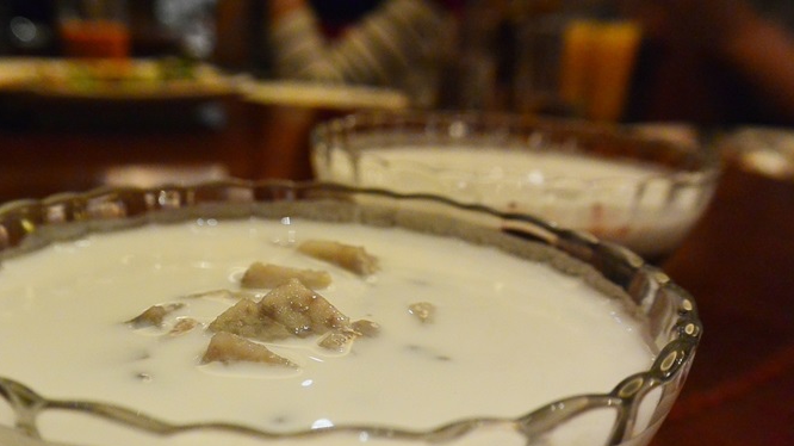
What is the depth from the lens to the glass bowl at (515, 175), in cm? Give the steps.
Edge pixels: (323, 124), (707, 208)
True size across the line of sight ≈ 14.3 cm
Size in pixels = √((707 - 323)² + (208 - 124)²) = 393 px
Focal length ≈ 850 px
Depth = focal length × true size / size in pixels = 850 × 14.3 / 393 = 30.9 cm
